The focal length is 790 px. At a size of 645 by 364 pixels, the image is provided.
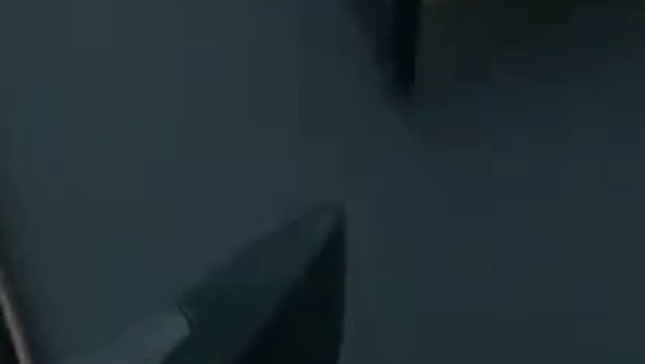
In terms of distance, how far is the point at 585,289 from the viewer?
35.5 cm

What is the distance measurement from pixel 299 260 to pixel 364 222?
286 millimetres

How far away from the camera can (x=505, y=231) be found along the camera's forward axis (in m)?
0.362

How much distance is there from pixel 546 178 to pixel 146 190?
0.612ft

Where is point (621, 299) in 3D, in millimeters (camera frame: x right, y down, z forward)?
(138, 54, 353)

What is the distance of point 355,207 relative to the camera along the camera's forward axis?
370 millimetres

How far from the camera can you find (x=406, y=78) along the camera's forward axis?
366 millimetres

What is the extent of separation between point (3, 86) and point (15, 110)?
0.044ft

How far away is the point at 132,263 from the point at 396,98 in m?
0.143

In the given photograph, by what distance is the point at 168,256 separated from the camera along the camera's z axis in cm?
37.6

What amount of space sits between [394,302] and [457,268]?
0.107 feet

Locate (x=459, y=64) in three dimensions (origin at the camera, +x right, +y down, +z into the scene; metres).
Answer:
(0.066, -0.056, 0.369)

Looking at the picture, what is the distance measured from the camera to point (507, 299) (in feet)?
1.178

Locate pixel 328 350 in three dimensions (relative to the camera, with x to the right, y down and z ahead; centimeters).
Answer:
(0.1, 2.0, 9.8)

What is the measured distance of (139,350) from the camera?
69 mm

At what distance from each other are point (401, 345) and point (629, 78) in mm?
165

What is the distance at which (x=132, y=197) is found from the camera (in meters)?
0.380

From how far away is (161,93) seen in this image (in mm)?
383
